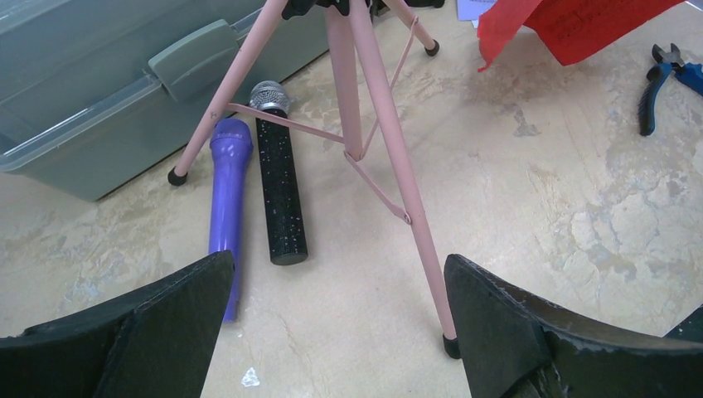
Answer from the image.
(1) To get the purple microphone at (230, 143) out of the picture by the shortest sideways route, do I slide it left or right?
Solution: left
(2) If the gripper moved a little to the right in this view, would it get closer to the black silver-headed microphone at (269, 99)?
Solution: no
